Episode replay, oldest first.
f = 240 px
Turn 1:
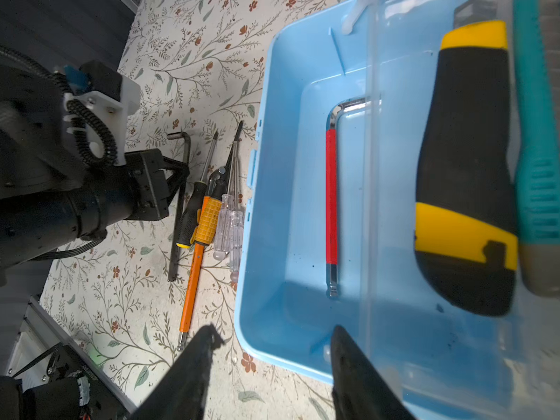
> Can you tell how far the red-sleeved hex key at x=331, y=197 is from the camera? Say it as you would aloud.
twenty-three centimetres
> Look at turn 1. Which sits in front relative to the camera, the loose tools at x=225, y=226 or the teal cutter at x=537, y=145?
the teal cutter
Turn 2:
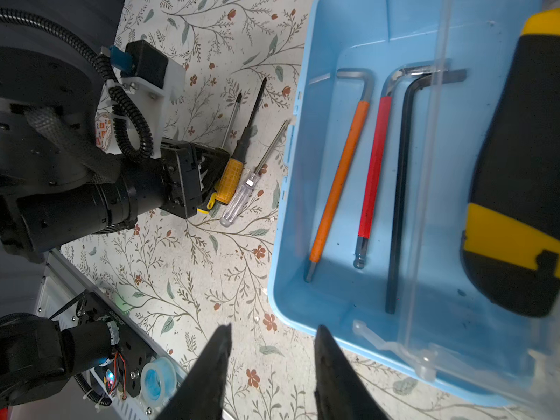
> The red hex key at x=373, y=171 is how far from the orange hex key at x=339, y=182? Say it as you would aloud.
three centimetres
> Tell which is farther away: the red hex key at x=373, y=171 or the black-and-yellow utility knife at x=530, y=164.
the red hex key
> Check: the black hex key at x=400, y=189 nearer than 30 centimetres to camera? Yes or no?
yes
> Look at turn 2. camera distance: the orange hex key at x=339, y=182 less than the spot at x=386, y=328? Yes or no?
no
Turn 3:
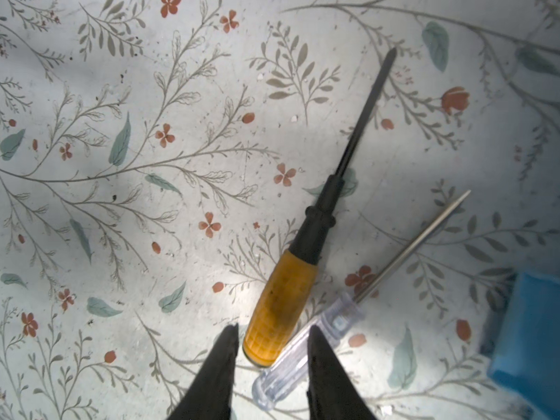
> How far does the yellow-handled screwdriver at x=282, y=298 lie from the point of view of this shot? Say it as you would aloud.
eleven centimetres
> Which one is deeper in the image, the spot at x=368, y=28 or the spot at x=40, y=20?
the spot at x=40, y=20
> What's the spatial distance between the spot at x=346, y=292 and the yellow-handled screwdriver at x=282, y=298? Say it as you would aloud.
four centimetres
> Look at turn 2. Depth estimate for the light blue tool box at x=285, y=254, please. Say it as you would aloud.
twenty centimetres
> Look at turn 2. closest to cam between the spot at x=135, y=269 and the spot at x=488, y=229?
the spot at x=488, y=229
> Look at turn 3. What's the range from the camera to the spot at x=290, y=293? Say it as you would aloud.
eleven centimetres
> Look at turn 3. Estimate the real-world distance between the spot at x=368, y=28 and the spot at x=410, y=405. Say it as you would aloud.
eighteen centimetres
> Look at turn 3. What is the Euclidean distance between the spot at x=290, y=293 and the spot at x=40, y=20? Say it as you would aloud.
twenty-six centimetres
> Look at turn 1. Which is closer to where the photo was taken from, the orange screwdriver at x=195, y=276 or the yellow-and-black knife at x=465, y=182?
the yellow-and-black knife
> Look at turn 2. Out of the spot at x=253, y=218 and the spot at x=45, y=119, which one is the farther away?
the spot at x=253, y=218
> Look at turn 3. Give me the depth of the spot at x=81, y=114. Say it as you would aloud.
seventeen centimetres
